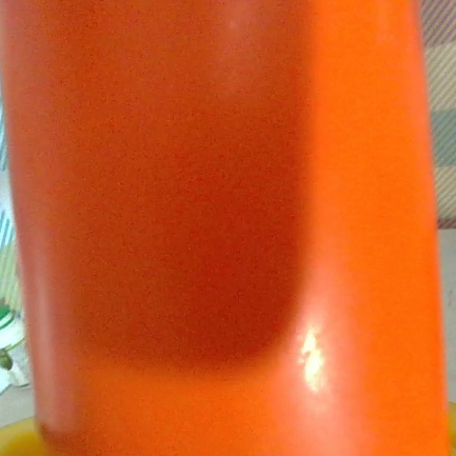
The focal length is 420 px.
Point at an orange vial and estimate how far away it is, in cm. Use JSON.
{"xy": [231, 253], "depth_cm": 4.6}
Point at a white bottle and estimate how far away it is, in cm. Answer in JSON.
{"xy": [2, 339], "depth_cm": 51.0}
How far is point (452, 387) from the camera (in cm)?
38.0
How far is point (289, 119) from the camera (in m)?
0.046
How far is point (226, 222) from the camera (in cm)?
4.6
